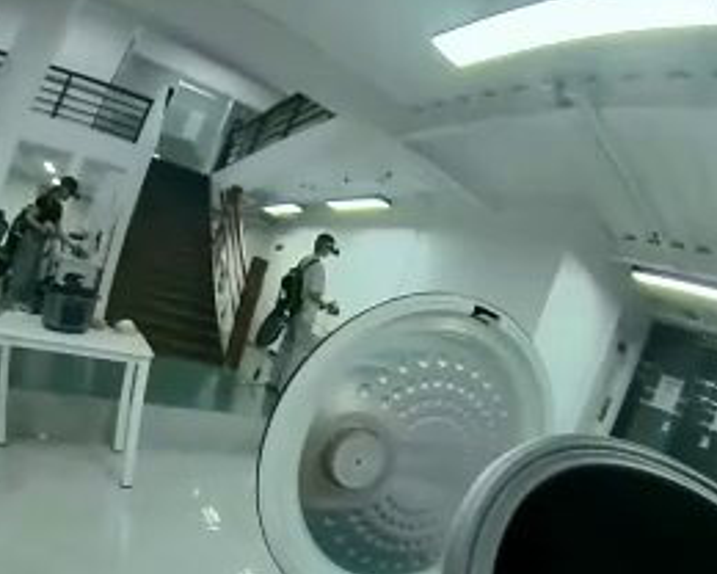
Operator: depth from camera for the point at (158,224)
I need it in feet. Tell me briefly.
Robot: Depth: 15.9 ft.
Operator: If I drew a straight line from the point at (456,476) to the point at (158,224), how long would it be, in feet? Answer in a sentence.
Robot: It comes to 16.9 ft.
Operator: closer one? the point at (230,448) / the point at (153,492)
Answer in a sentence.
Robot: The point at (153,492) is closer to the camera.
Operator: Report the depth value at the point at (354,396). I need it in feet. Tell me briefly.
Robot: 0.9 ft, roughly.
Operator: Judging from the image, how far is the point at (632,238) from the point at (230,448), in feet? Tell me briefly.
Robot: Around 12.7 ft.
